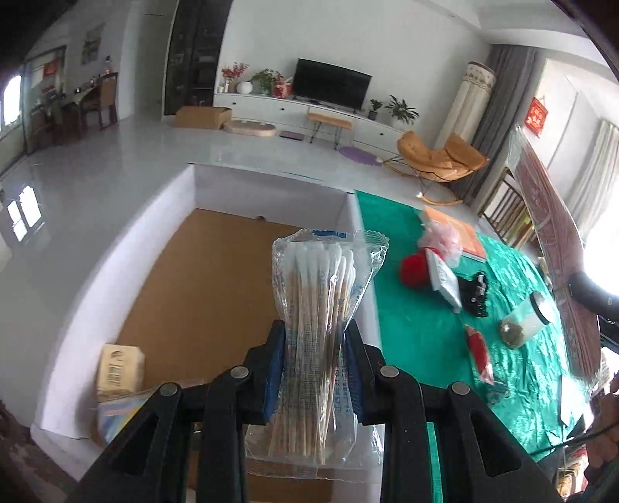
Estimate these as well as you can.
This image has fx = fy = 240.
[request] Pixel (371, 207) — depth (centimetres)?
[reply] Estimated at 59.2 centimetres.
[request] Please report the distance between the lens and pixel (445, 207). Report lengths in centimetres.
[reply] Maybe 202.9 centimetres.
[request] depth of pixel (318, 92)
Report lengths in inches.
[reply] 88.2 inches, roughly.
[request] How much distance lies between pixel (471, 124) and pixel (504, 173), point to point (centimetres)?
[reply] Best guess: 70.0 centimetres.
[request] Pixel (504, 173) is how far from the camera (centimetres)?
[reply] Maybe 178.4 centimetres.
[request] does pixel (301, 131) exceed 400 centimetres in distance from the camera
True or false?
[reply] false
